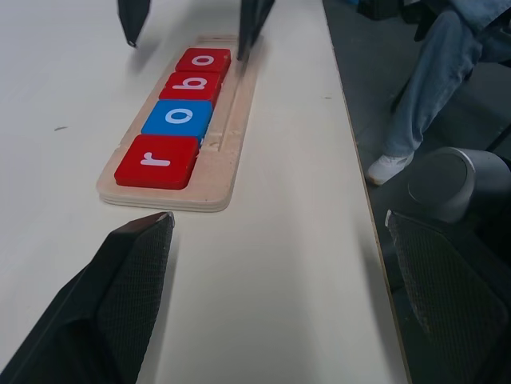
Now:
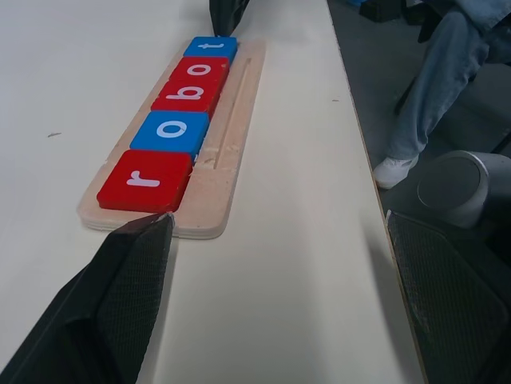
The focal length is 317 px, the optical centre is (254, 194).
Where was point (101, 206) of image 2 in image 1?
[118, 183]
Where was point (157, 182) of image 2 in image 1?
[168, 162]
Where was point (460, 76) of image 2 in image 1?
[454, 74]
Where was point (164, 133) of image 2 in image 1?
[172, 119]
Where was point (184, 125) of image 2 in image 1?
[190, 112]
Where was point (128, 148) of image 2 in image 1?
[140, 133]
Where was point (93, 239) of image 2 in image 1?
[111, 214]
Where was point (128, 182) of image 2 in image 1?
[141, 162]
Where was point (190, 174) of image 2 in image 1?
[197, 156]
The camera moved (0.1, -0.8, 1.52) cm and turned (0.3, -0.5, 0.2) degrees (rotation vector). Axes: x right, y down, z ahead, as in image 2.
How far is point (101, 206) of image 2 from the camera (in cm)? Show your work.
Same point in image 1: (118, 183)
Lens distortion: small
With the camera's turn undone = (118, 183) rotated by (-0.3, 0.5, -0.2) degrees = (121, 185)
Disparity in y = 185 - 206 = -21 px
Pixels from centre = 185 - 194 = -9 px
Depth = (focal length · move down - pixels from centre · move ahead) / disparity = (317 · (-0.8) - (-9) · 1.52) / (-21) = (-253.6 - (-13.68)) / (-21) = -239.92 / (-21) = 11.4 cm
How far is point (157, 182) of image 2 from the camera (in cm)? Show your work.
Same point in image 1: (168, 162)
Lens distortion: small
With the camera's turn undone = (168, 162) rotated by (-0.3, 0.5, -0.2) degrees = (171, 164)
Disparity in y = 164 - 182 = -18 px
Pixels from centre = 164 - 194 = -30 px
Depth = (focal length · move down - pixels from centre · move ahead) / disparity = (317 · (-0.8) - (-30) · 1.52) / (-18) = (-253.6 - (-45.6)) / (-18) = -208 / (-18) = 11.6 cm
